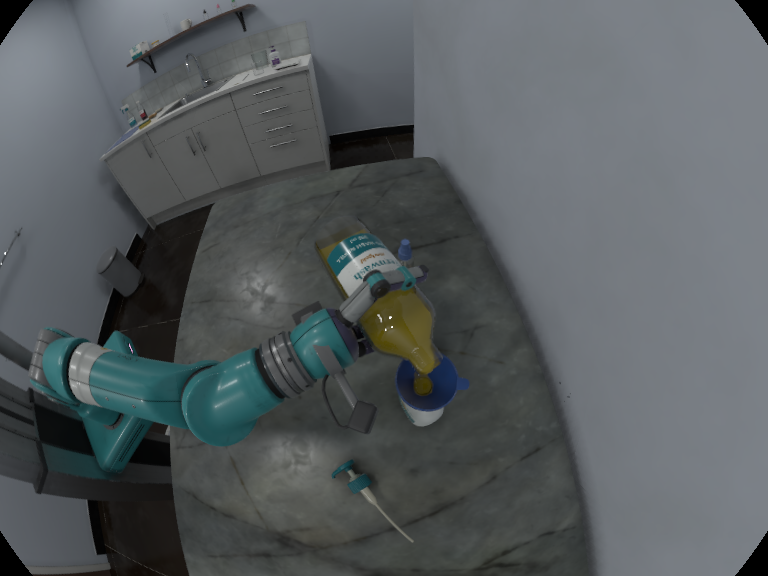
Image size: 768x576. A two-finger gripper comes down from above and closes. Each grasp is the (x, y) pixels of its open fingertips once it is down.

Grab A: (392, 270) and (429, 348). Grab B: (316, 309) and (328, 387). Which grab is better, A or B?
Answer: B

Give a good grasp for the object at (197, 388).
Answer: [[298, 315], [337, 389]]

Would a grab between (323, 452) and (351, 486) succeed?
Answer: No

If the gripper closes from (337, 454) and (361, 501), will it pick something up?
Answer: Yes

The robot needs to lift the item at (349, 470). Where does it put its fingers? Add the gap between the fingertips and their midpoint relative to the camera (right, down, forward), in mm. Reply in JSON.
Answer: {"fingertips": [[337, 460], [364, 495]], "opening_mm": 67, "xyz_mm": [-49, 276, 330]}

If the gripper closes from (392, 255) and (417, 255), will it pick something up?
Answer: Yes

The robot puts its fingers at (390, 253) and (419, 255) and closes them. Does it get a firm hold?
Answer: Yes

